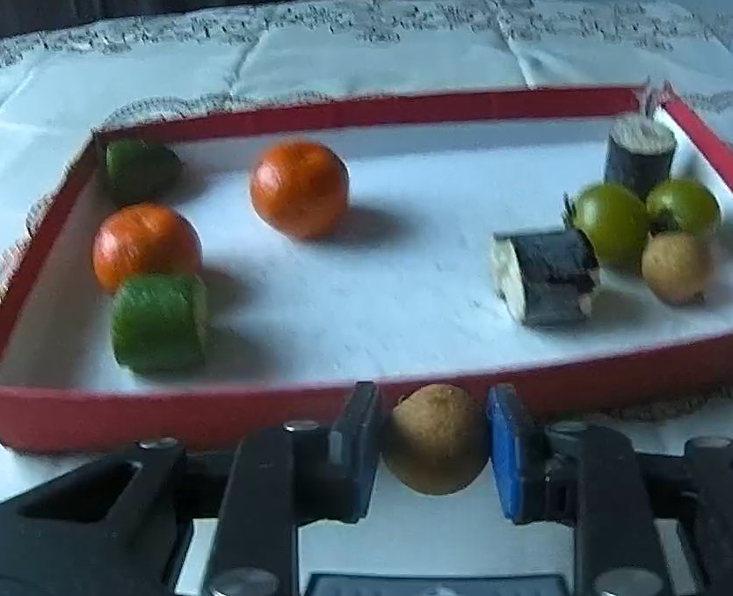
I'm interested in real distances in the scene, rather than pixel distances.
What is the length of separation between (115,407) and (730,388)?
20.8 cm

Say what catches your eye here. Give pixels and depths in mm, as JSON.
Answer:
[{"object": "oranges", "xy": [299, 189], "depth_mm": 270}]

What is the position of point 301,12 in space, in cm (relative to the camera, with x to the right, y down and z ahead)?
(-6.4, -26.0, 56.2)

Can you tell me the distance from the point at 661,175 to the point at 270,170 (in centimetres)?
17.9

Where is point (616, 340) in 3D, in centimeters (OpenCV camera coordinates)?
(9.3, 1.7, 23.4)

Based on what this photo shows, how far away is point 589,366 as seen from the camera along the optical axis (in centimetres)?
18.6

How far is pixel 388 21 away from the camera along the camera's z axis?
53.7 centimetres

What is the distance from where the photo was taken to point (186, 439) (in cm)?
19.7

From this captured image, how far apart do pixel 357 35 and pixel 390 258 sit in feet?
0.988

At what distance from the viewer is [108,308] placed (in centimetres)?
26.1

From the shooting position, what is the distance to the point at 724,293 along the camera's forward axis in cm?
24.7

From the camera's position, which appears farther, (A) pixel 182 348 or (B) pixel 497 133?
(B) pixel 497 133

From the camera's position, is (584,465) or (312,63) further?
(312,63)

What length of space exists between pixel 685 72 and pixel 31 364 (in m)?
0.467

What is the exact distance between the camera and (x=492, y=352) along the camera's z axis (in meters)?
0.235

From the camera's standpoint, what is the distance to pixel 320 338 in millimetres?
244

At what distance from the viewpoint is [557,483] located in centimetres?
9.5

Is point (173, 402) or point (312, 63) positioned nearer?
point (173, 402)
